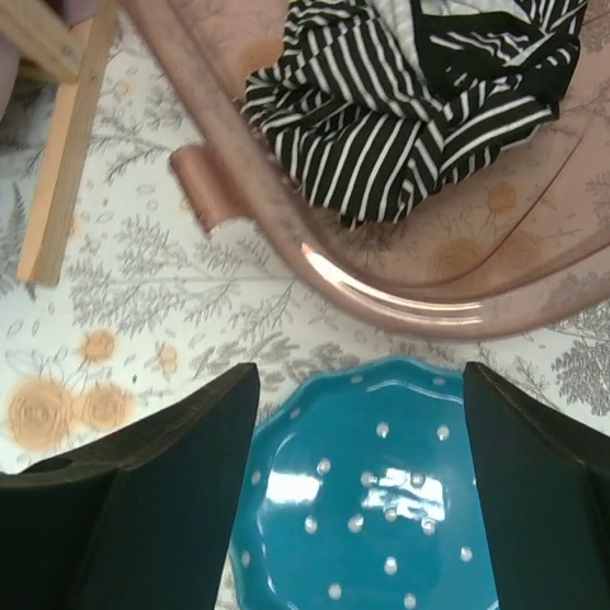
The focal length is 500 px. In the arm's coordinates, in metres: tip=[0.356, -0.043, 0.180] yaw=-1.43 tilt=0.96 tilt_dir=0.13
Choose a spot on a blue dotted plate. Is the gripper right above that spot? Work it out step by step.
Blue dotted plate: at (383, 507)
Spot straight below the gripper: (359, 366)
Offset right in the picture: about 0.015 m
Offset up in the picture: about -0.086 m
Picture right, in the arm's axes = (cos(yaw), sin(yaw)) = (cos(-1.43), sin(-1.43)) = (0.140, -0.990)
Picture up, in the arm's axes = (-sin(yaw), cos(yaw)) = (0.990, 0.140)
Move = offset right * picture right + offset up * picture up = 0.015 * (0.140, -0.990) + (-0.086) * (0.990, 0.140) = (-0.083, -0.027) m
Goal = tip + move = (0.356, -0.043) + (-0.083, -0.027) = (0.273, -0.070) m
Length of the move = sqrt((-0.083)^2 + (-0.027)^2) = 0.087 m
Lined up (within 0.02 m)? 0.087 >= 0.02, so no
